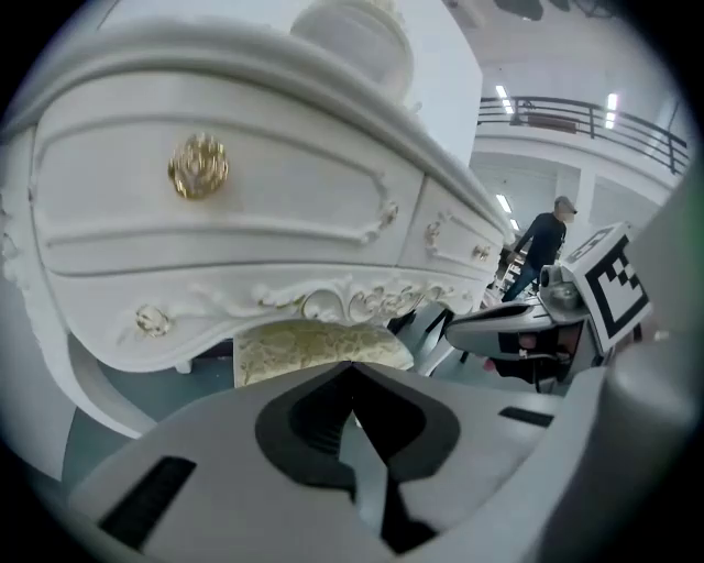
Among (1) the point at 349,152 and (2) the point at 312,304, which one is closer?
(1) the point at 349,152

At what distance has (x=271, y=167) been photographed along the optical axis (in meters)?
0.101

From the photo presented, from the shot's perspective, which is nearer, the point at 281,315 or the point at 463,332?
the point at 463,332

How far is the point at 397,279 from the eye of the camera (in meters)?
0.230

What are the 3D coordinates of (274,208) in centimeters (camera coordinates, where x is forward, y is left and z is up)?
(11.8, 5.8, 5.6)

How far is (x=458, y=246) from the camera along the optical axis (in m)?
0.261

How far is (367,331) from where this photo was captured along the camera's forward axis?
36.5cm

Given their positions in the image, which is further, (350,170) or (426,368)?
(426,368)

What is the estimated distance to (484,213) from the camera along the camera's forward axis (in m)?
0.248

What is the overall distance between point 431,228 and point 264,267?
21.6 cm

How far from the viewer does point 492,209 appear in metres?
0.242

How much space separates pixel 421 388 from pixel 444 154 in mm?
220

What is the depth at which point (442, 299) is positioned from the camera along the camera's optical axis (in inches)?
11.76

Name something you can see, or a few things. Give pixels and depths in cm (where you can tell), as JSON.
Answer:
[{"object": "cushion", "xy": [315, 350], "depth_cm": 29.0}, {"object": "person", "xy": [542, 247]}]

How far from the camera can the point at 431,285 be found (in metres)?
0.267

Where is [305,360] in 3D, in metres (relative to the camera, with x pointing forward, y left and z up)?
(0.269, 0.075, -0.139)

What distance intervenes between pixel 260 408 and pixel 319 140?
16.9 cm

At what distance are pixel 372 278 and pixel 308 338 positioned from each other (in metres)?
0.185
